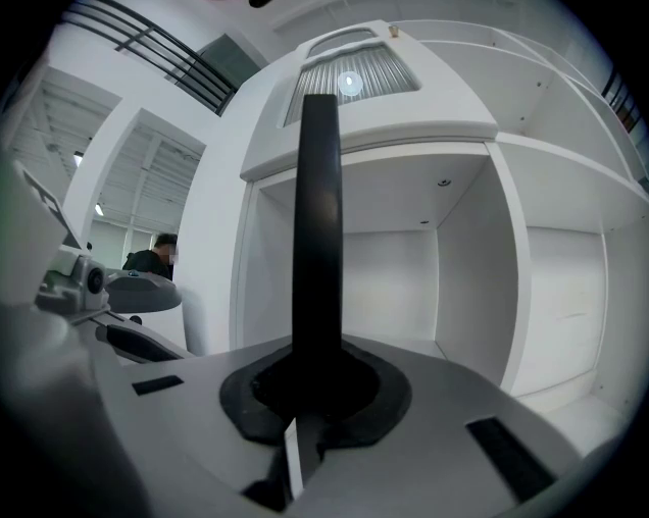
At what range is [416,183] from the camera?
0.486 feet

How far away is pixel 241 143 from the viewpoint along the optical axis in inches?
30.45

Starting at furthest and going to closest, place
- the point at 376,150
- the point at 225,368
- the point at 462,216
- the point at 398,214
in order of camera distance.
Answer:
1. the point at 398,214
2. the point at 462,216
3. the point at 376,150
4. the point at 225,368

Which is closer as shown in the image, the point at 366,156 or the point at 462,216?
the point at 366,156

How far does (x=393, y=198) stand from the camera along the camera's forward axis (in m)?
0.189

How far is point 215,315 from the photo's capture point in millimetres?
604

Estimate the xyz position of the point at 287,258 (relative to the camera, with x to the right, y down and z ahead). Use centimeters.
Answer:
(-6.0, -0.1, 24.2)

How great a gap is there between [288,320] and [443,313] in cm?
27.3

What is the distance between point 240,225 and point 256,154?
0.099 m

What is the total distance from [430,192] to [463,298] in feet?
0.475

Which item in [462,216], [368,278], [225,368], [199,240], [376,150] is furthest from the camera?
[199,240]

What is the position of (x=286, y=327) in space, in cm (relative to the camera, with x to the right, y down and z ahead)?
(-6.2, 11.2, 23.4)

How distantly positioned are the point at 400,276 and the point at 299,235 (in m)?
0.304

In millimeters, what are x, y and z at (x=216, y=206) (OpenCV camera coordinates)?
(-608, -295, 739)

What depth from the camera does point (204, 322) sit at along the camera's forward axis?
64.2 centimetres

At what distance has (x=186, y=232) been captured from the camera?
90.3 cm

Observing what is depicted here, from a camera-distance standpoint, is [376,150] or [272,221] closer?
[376,150]

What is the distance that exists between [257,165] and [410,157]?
0.173 m

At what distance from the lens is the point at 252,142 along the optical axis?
7.19 inches

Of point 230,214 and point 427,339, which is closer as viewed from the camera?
point 427,339

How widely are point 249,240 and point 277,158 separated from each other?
103 mm

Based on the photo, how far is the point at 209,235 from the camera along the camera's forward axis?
724mm

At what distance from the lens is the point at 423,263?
0.952 ft
